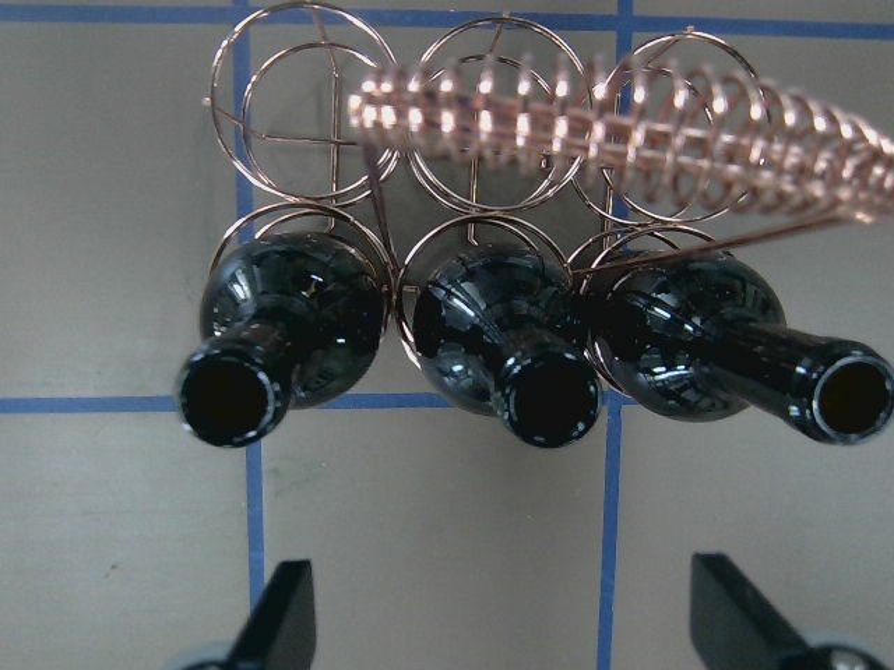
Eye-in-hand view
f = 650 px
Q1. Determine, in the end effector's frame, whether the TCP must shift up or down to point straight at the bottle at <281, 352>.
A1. You'd move up.

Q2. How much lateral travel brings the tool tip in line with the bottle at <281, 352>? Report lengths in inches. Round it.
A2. That's 2 inches left.

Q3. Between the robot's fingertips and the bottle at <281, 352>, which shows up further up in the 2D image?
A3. The bottle at <281, 352> is further up in the 2D image.

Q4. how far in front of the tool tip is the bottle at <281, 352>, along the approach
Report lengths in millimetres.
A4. Approximately 19 millimetres.

